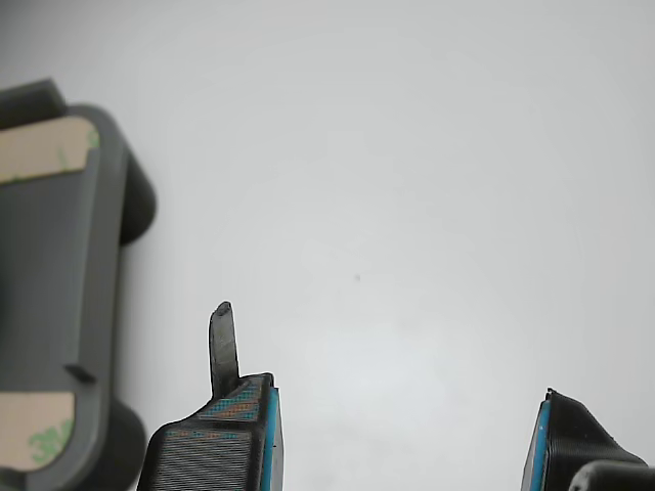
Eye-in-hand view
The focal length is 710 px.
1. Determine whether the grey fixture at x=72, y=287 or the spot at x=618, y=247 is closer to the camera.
The grey fixture at x=72, y=287 is closest.
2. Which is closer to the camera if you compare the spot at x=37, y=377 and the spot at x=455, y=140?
The spot at x=37, y=377 is the nearer one.
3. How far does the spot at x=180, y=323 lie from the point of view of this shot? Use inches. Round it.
12 in or so.
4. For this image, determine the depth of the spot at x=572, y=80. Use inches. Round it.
I'd estimate 13 in.
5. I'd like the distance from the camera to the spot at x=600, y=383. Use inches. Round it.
Somewhere near 11 in.
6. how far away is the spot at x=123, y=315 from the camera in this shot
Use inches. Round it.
About 12 in from the camera.
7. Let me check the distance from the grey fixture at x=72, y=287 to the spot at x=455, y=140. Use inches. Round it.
Around 7 in.
